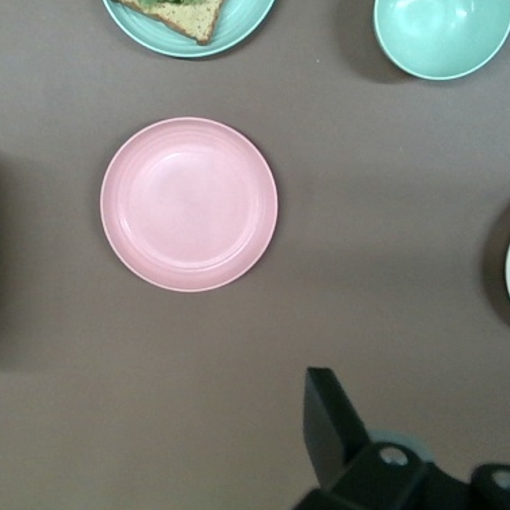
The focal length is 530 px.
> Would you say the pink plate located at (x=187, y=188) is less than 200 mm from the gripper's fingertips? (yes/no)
No
